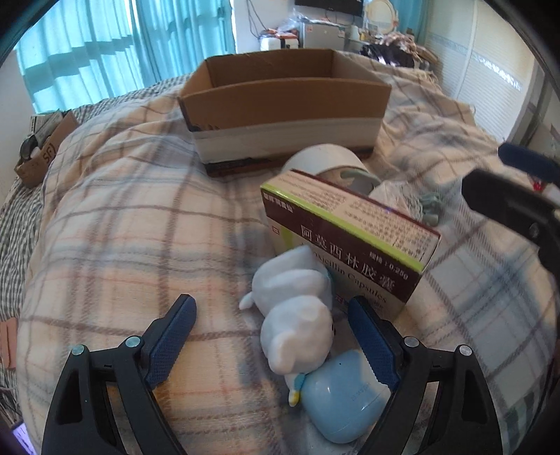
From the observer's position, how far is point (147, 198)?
0.488ft

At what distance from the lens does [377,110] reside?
0.19 metres

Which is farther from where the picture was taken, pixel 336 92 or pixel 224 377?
pixel 336 92

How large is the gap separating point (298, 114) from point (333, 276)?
15.9 centimetres

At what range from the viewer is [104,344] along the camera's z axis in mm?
73

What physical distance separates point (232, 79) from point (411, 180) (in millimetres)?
308

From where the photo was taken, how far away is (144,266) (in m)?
0.11

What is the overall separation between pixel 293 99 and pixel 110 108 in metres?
0.56

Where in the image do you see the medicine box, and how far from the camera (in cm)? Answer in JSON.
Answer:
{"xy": [350, 242], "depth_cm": 9.4}

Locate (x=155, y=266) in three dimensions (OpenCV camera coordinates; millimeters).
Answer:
(-69, 16, 114)

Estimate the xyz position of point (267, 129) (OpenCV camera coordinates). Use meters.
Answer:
(-0.005, -0.111, 0.196)

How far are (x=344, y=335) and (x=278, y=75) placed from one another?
37.6 centimetres

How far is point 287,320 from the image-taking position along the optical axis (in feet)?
0.29

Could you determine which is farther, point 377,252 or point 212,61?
point 212,61

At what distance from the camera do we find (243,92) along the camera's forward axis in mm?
159

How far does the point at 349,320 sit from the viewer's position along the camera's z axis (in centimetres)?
10.4

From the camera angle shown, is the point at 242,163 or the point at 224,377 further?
the point at 242,163

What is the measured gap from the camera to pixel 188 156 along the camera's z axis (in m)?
0.24
